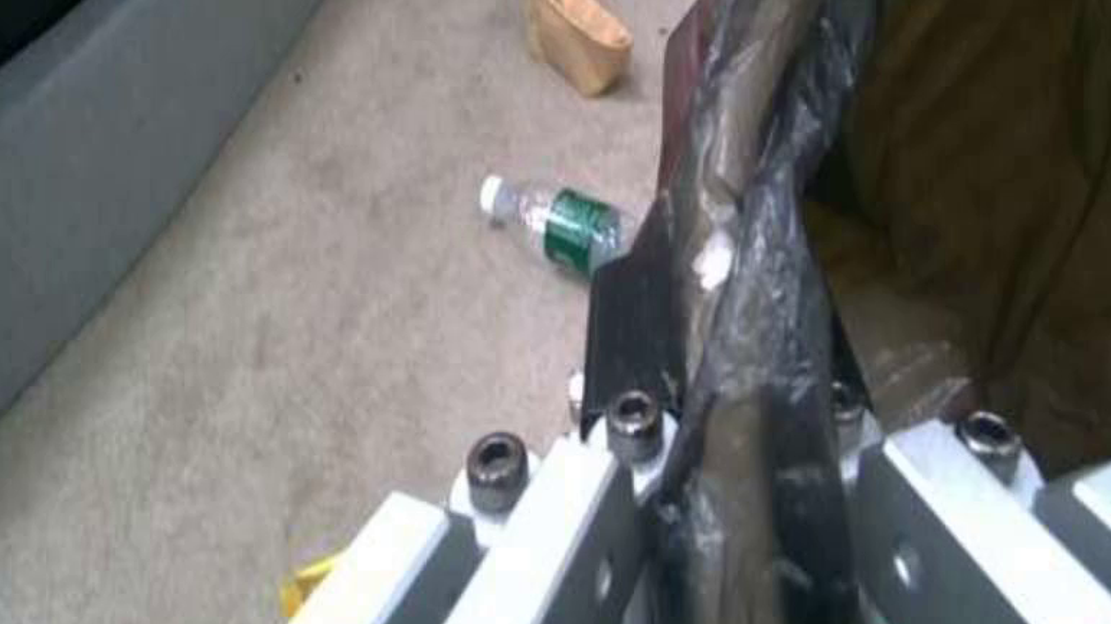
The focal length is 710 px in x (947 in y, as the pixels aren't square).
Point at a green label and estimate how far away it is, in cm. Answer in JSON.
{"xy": [578, 218], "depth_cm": 67.5}
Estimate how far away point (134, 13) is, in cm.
69.4
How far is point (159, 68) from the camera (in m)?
0.727
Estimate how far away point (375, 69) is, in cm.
91.0
